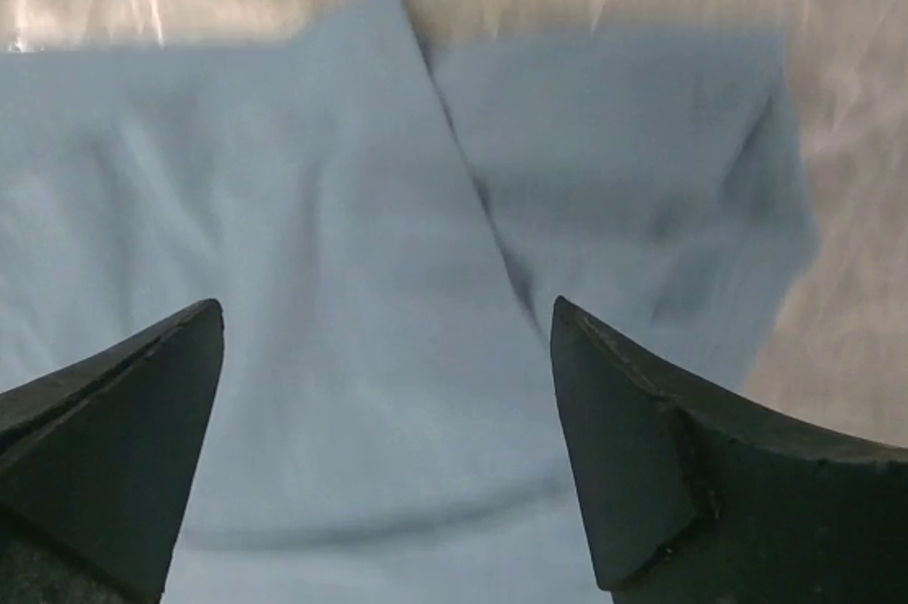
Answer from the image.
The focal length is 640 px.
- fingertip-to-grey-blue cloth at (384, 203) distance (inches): 4
